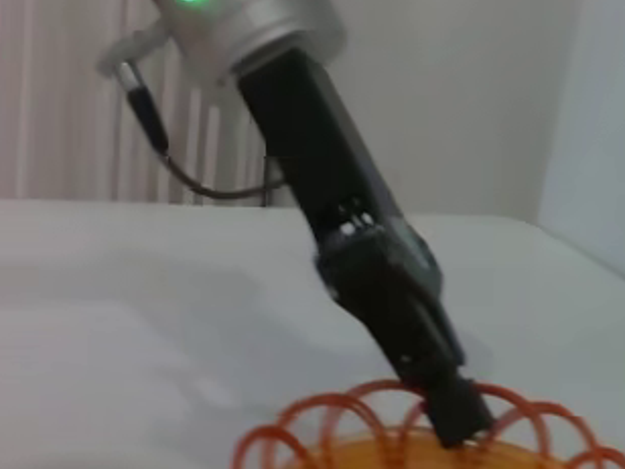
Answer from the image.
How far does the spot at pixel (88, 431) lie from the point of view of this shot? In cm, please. Close to 49.3 cm.
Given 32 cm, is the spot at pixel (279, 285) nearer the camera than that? No.
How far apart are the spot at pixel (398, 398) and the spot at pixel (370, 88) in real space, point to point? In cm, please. Roughly 125.5 cm in a straight line.
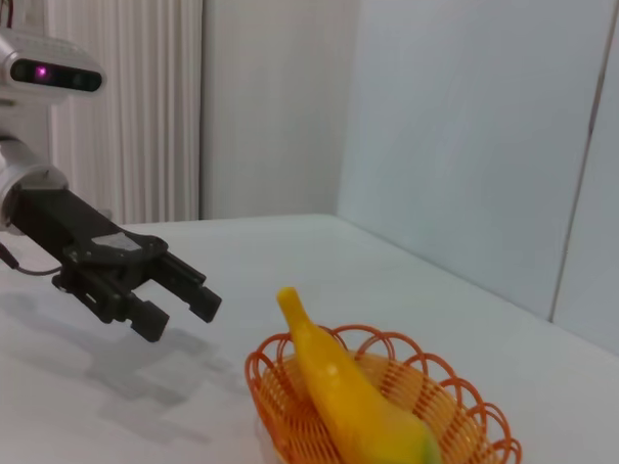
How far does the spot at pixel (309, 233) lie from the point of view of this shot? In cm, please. Close to 83.8 cm.
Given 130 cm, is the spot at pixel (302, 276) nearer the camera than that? Yes.
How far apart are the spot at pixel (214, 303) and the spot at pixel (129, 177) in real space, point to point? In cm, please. Roughly 176.5 cm in a straight line.
